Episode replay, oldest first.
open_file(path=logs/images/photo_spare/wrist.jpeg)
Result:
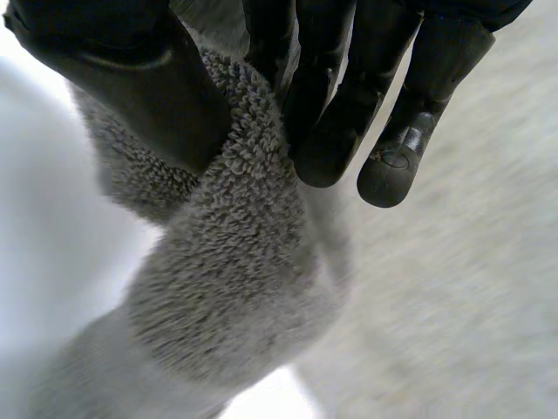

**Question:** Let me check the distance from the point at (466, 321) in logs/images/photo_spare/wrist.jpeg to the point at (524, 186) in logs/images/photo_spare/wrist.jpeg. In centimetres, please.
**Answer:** Approx. 24.1cm

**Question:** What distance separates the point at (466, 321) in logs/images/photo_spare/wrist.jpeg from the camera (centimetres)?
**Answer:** Approx. 55.6cm

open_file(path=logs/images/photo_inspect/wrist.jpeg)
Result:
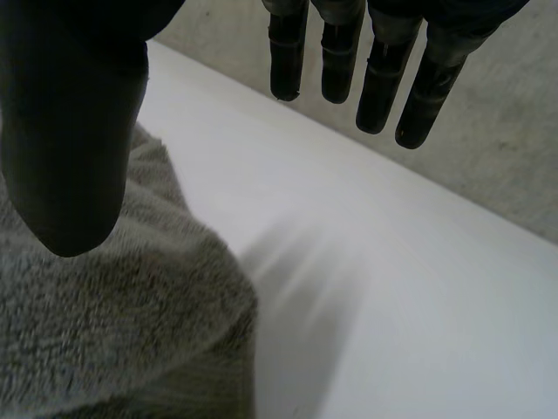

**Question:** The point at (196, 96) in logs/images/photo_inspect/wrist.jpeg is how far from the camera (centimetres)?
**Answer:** Approx. 59.3cm

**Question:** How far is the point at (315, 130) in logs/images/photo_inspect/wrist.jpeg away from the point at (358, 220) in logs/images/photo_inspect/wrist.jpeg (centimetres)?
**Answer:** Approx. 24.6cm

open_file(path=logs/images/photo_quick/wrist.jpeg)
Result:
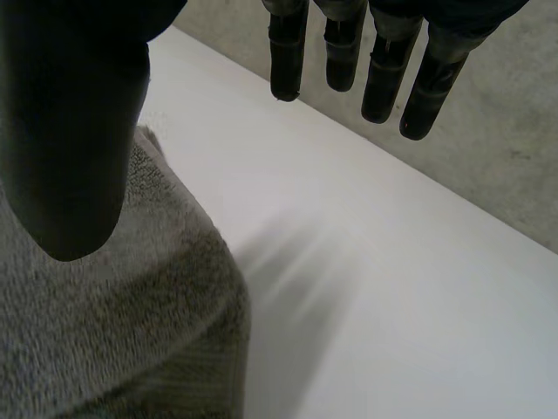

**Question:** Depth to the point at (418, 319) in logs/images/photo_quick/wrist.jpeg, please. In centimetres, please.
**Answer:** Approx. 37.0cm

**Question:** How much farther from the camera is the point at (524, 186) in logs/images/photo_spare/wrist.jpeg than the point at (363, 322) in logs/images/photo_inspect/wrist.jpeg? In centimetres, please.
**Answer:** 23.1cm

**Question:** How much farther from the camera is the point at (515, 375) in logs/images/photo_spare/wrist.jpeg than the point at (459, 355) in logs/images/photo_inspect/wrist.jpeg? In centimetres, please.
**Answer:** 19.2cm

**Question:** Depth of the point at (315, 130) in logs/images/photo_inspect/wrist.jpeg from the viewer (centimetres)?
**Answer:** Approx. 63.7cm

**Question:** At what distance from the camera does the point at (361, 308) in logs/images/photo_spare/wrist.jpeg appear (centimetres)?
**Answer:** Approx. 60.4cm

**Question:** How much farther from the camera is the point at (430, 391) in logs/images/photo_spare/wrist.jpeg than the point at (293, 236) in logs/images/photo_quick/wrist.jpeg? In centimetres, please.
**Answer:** 16.5cm

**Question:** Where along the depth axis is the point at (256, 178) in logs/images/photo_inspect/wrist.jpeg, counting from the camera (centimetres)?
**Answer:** Approx. 44.8cm

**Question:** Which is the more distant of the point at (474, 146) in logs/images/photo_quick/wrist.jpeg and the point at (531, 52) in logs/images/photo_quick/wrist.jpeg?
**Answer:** The point at (474, 146) in logs/images/photo_quick/wrist.jpeg

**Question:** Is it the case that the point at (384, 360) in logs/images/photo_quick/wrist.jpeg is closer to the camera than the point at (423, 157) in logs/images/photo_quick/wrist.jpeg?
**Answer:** Yep

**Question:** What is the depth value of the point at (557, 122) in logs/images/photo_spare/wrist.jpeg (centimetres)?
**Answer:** Approx. 55.3cm

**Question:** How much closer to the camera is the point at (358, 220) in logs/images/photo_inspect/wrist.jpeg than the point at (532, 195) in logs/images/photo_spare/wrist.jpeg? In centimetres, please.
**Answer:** 10.0cm

